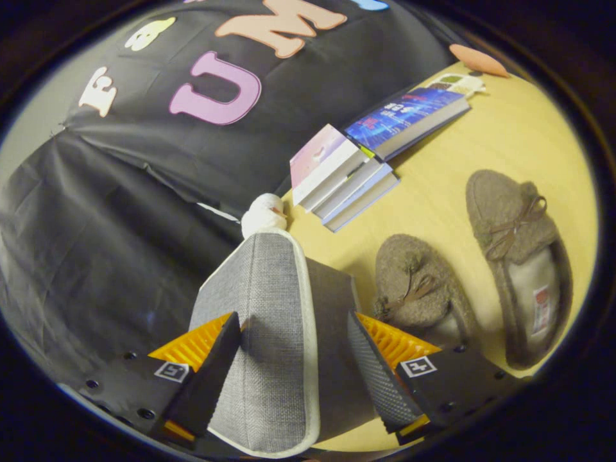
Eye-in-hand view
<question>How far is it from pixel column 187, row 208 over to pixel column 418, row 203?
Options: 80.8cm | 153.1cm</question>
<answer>80.8cm</answer>
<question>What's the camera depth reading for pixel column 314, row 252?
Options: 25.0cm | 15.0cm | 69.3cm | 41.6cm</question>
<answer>41.6cm</answer>
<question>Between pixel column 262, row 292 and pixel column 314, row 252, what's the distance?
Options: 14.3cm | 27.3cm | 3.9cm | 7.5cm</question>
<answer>27.3cm</answer>
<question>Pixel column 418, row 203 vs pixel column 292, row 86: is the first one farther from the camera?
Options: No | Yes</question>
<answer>No</answer>
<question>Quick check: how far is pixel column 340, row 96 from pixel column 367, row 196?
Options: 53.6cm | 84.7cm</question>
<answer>53.6cm</answer>
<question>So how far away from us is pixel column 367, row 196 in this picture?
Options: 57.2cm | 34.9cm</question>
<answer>34.9cm</answer>
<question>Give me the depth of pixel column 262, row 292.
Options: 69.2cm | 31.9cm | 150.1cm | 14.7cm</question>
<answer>14.7cm</answer>
